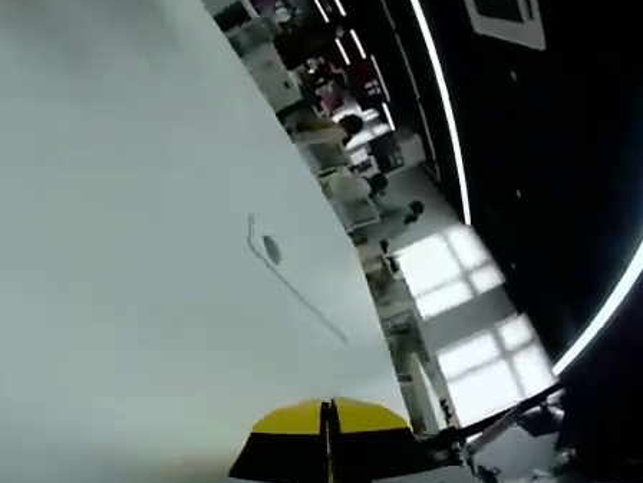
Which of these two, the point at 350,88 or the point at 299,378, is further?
the point at 350,88

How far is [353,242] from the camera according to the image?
3.822 meters

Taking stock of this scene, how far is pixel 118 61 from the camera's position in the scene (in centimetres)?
18.8

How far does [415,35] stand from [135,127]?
516.9 centimetres

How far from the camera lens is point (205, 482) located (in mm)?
116

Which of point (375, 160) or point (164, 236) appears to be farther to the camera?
point (375, 160)

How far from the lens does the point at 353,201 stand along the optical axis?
3147mm

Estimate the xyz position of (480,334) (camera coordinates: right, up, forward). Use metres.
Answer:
(2.685, -1.538, 4.481)

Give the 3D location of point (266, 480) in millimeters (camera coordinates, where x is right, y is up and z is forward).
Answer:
(-13, -56, 55)

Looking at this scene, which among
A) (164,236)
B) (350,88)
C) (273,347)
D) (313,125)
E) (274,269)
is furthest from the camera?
(350,88)

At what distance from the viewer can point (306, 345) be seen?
33.8 cm

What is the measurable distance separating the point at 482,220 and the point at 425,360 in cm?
270.0

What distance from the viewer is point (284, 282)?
0.362 meters

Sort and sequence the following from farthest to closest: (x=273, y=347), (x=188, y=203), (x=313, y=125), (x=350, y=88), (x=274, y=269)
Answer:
(x=350, y=88) > (x=313, y=125) > (x=274, y=269) > (x=273, y=347) > (x=188, y=203)

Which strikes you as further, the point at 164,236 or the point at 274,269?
the point at 274,269

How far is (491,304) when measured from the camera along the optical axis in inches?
184.79

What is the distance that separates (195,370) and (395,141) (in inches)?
146.50

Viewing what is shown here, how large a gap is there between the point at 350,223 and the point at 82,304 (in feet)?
10.740

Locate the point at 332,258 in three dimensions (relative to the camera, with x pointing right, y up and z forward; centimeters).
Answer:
(2.4, -3.7, 69.4)

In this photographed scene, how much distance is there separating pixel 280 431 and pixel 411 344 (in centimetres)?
513.6

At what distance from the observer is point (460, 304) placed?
4.924 metres

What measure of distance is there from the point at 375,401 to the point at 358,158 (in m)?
3.489

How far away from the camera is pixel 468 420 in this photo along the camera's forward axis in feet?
12.265
